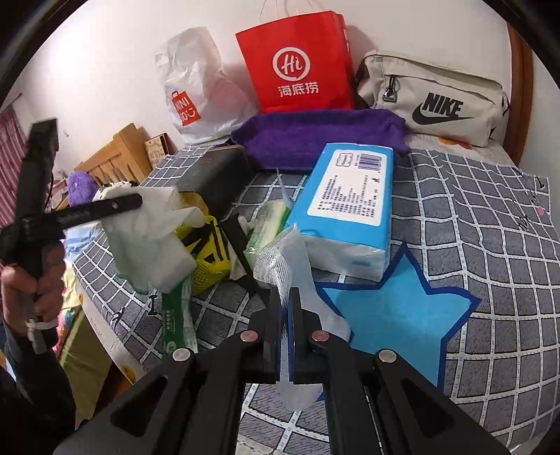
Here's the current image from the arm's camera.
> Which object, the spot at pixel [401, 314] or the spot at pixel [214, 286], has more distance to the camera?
I think the spot at pixel [214, 286].
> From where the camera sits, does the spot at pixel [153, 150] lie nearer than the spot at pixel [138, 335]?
no
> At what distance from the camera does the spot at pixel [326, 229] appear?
It's roughly 173 millimetres from the lens.
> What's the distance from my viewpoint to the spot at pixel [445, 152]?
About 297 millimetres from the camera.
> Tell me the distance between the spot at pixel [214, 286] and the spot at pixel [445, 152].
Roughly 442 millimetres in a straight line.
